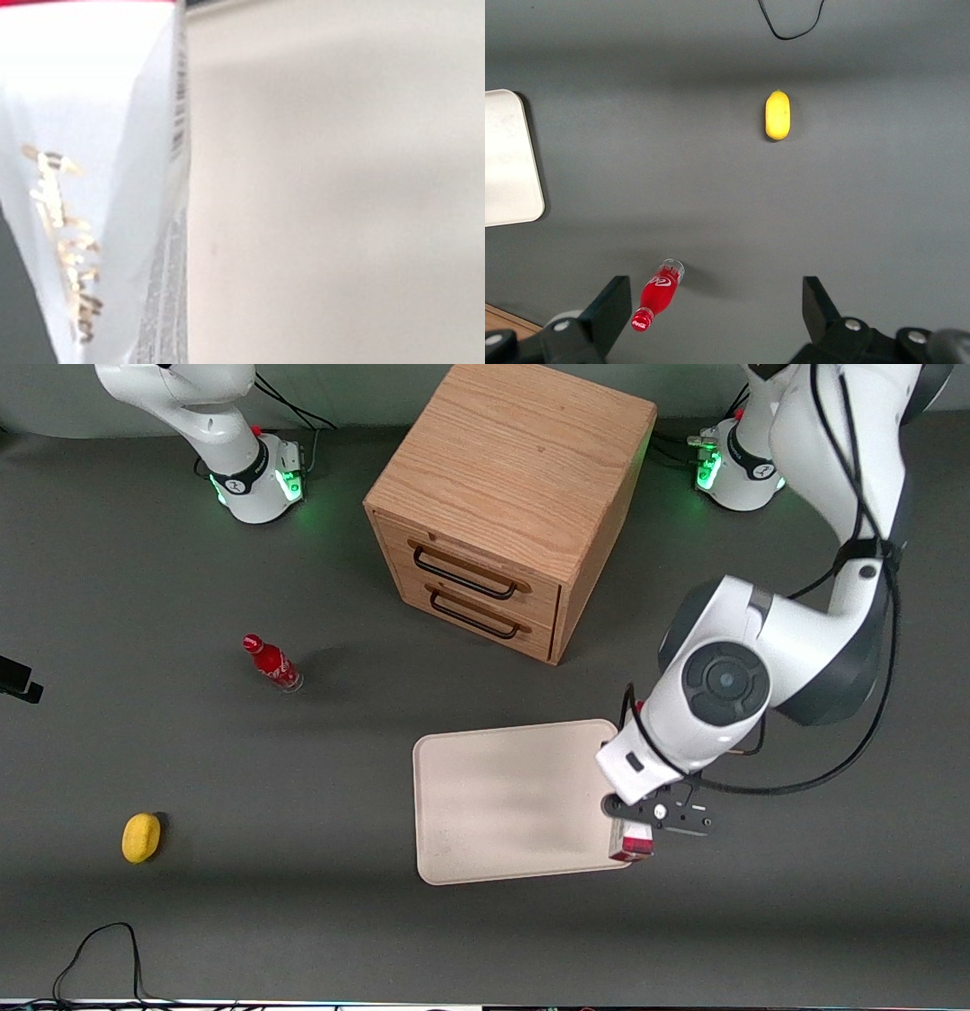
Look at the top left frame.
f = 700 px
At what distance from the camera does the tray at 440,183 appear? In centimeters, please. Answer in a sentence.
The tray at 440,183 is at a depth of 40.4 centimeters.
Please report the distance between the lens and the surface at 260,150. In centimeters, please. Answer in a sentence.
Looking through the camera, the surface at 260,150 is about 39.0 centimeters away.
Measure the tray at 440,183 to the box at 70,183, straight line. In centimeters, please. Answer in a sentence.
distance from the tray at 440,183 to the box at 70,183 is roughly 32.0 centimeters
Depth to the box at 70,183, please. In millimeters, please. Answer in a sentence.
From the lens, the box at 70,183 is about 115 millimeters away.
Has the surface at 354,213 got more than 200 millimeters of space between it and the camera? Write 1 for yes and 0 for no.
1
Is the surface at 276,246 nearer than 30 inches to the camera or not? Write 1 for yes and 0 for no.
1
